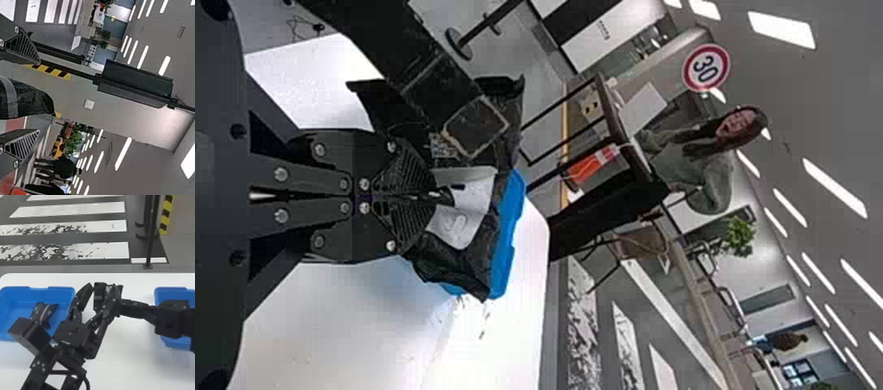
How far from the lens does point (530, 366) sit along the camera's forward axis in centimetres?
57.0

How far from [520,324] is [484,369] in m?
0.132

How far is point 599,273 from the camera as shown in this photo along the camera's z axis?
3330 millimetres

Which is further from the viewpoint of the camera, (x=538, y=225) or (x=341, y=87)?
(x=538, y=225)

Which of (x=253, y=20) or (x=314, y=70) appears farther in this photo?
(x=253, y=20)

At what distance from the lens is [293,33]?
1544mm

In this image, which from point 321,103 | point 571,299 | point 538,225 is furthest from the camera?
point 571,299

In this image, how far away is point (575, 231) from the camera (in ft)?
6.847

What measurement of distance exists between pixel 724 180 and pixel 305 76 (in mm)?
2082

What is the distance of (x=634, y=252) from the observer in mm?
2524

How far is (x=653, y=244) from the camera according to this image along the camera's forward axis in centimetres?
247.5

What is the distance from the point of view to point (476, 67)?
129.32 inches

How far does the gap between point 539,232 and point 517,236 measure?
11.8 centimetres

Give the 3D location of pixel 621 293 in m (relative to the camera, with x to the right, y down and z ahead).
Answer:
(0.777, 1.005, 3.549)

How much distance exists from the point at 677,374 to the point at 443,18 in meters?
4.267

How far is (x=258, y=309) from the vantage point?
29.7cm

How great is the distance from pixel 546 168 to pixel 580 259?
95.1cm

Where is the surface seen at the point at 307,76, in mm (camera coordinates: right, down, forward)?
(-312, -154, 461)

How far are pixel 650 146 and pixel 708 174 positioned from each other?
0.376 metres

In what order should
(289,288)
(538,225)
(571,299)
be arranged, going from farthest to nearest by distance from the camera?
(571,299) > (538,225) > (289,288)

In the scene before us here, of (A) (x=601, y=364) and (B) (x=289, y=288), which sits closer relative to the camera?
(B) (x=289, y=288)

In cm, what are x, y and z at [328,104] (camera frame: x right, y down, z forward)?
(-28.7, -11.9, 46.7)

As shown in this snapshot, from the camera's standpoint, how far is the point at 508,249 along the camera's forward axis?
1.825 ft
